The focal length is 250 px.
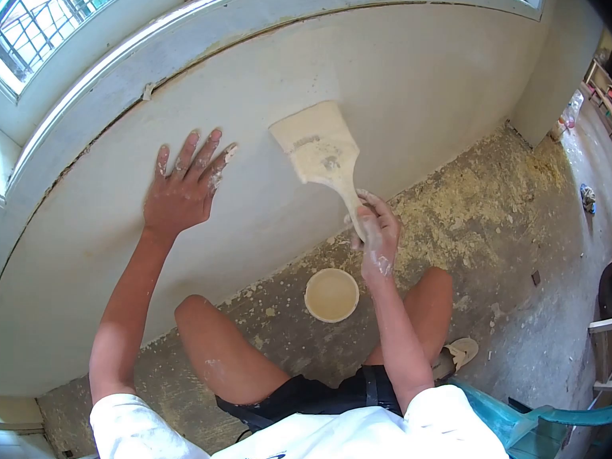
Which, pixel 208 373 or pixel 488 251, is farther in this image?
pixel 488 251

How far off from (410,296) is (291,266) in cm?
42.2

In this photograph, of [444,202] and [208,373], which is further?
[444,202]

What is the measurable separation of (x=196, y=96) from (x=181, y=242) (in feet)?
1.370

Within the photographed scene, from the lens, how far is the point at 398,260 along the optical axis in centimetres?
79.8

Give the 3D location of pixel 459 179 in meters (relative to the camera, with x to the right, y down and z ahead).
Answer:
(0.646, -0.210, 0.863)

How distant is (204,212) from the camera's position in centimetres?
32.5

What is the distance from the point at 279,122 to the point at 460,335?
861 millimetres

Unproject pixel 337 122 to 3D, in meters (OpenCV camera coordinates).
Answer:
(0.046, -0.150, 0.319)

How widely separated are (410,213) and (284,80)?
2.392ft

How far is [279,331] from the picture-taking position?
0.757m

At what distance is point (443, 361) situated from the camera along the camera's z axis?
0.632 metres

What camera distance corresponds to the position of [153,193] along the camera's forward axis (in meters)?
0.263

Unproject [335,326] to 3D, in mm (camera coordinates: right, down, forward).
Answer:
(98, 315, 750)

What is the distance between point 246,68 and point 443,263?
2.760 ft

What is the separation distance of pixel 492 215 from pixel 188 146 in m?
1.068

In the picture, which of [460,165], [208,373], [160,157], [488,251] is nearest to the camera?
[160,157]

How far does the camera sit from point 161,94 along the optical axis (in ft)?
0.597

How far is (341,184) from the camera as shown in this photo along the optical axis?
12.63 inches

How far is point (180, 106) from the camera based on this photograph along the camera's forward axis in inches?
8.24

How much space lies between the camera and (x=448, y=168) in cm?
89.0

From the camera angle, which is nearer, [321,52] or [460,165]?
[321,52]

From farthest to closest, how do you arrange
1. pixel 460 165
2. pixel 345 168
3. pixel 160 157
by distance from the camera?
1. pixel 460 165
2. pixel 345 168
3. pixel 160 157
